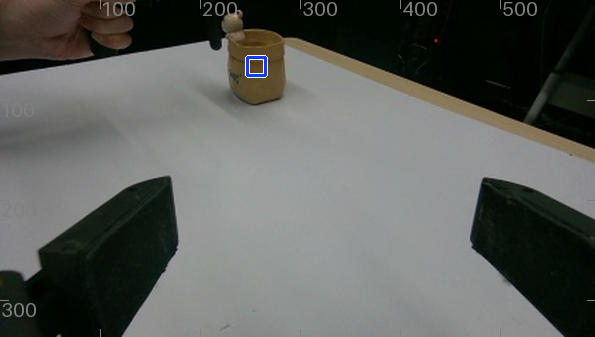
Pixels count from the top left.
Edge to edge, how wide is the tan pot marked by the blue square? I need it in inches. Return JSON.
{"value_in": 2.8}
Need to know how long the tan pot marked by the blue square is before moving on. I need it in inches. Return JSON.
{"value_in": 4.1}
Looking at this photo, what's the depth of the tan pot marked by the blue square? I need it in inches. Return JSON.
{"value_in": 14.8}
